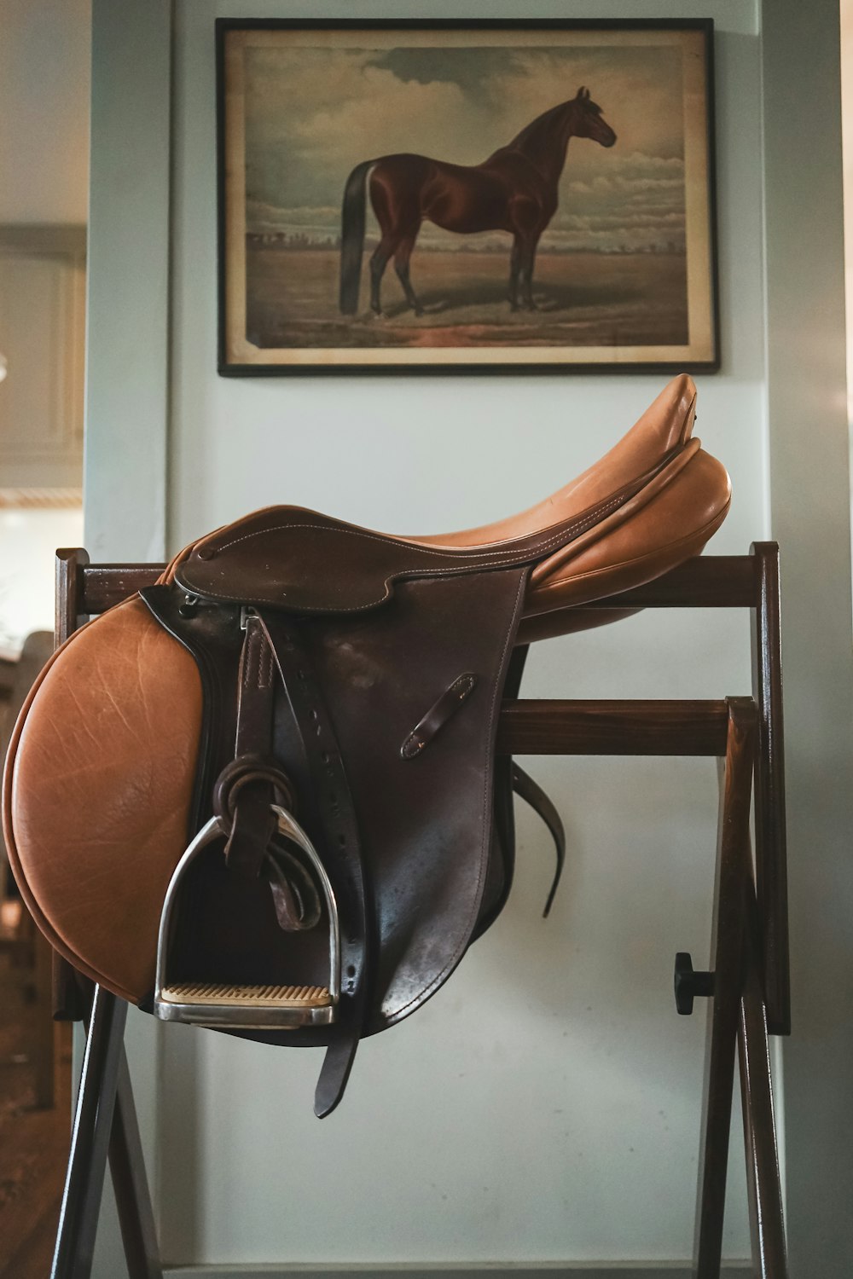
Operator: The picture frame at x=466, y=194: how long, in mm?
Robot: 484 millimetres
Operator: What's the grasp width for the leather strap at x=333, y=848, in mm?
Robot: 27 millimetres
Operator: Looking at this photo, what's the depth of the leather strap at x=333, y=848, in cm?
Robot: 92.5 centimetres
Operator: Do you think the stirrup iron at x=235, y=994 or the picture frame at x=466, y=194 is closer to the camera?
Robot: the stirrup iron
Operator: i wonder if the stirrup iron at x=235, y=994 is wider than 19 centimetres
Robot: no
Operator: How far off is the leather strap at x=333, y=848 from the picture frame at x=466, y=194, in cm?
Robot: 70.2 centimetres
